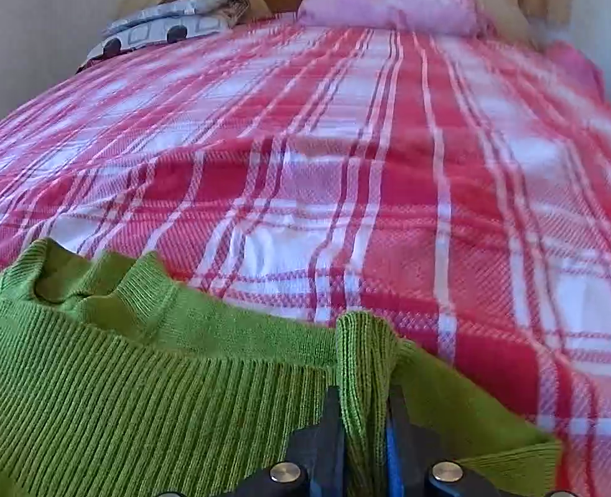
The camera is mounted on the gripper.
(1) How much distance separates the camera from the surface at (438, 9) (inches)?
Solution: 34.3
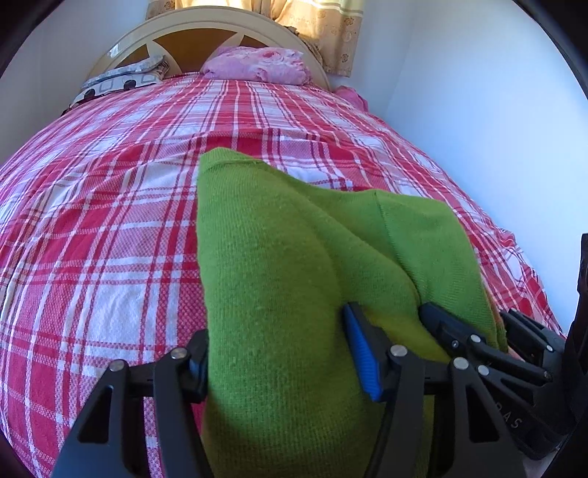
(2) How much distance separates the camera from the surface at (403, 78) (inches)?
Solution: 50.6
